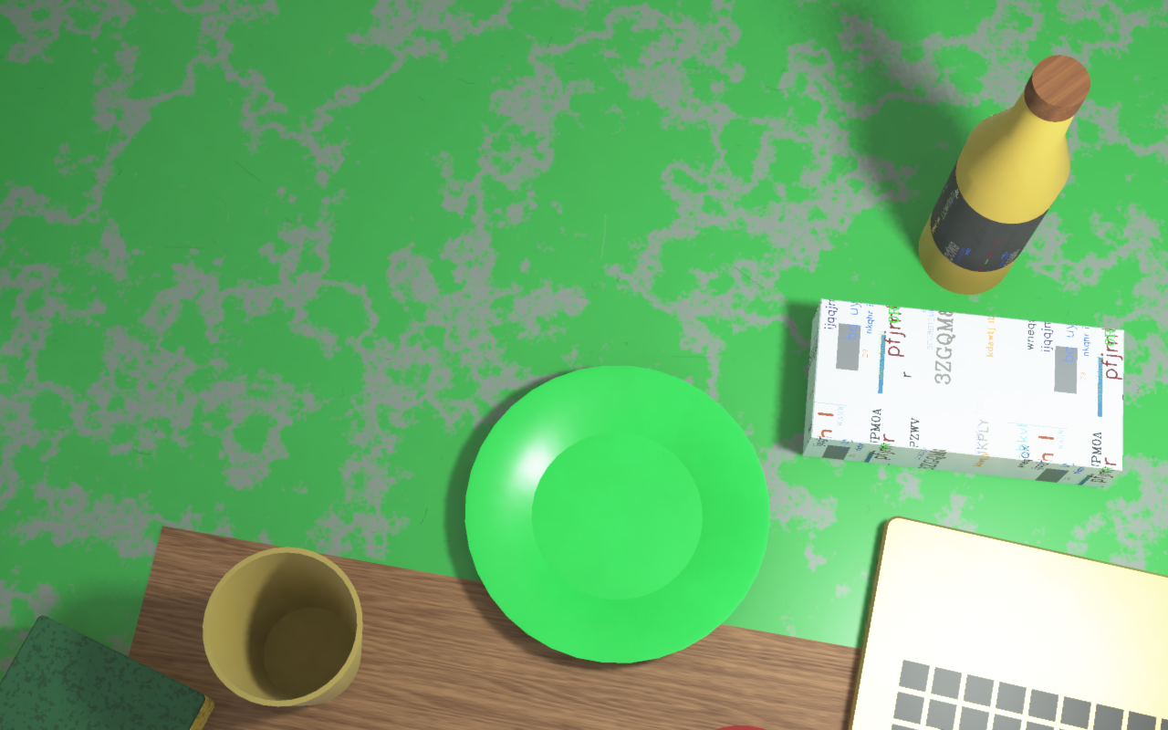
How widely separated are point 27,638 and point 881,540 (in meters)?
0.50

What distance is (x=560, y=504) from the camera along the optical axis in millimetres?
1037

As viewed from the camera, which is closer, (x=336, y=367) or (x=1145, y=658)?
(x=1145, y=658)

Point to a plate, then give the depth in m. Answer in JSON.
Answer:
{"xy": [617, 514], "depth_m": 1.035}

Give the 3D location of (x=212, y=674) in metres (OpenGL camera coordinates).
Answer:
(-0.220, -0.183, -1.008)

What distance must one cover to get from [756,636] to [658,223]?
0.27 metres

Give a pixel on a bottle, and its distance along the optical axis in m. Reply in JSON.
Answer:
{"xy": [1004, 182], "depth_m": 0.943}

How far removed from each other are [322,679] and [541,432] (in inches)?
7.74

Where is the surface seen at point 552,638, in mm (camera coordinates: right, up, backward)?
(-18, -160, -1000)

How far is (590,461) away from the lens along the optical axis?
3.430 feet

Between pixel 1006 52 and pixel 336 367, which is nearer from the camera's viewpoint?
pixel 336 367

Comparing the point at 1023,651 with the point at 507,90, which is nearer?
the point at 1023,651

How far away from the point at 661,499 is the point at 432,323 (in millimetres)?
184

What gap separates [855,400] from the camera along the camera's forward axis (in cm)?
101.9

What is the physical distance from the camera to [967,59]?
1.14m

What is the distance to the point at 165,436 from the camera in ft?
3.46

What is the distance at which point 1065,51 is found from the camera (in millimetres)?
1140

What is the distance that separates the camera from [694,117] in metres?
1.12

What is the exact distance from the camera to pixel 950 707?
0.99 m
